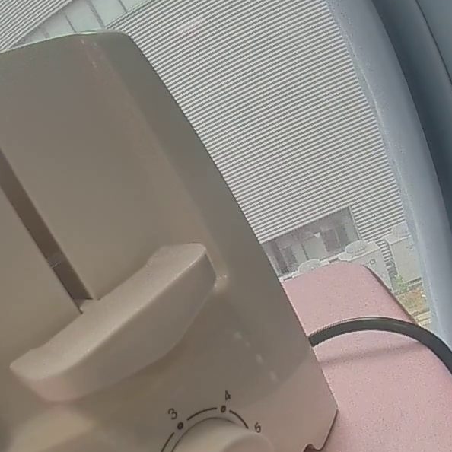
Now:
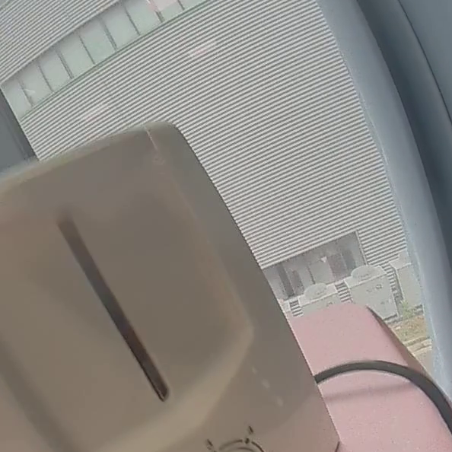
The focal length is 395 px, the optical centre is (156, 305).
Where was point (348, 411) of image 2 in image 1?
[348, 376]
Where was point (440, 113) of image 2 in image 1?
[437, 77]
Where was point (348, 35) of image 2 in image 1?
out of view
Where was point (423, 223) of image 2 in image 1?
[422, 193]
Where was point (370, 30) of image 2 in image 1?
out of view
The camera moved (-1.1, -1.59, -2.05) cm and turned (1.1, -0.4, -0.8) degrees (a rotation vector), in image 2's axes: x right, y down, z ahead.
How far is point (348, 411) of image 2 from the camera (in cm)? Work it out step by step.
Same point in image 1: (348, 376)
Lens distortion: too large to triangulate
Depth by eye ~ 18.4 cm
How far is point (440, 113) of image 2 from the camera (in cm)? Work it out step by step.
Same point in image 1: (437, 77)
Lens distortion: too large to triangulate
Depth by eye ~ 31.3 cm
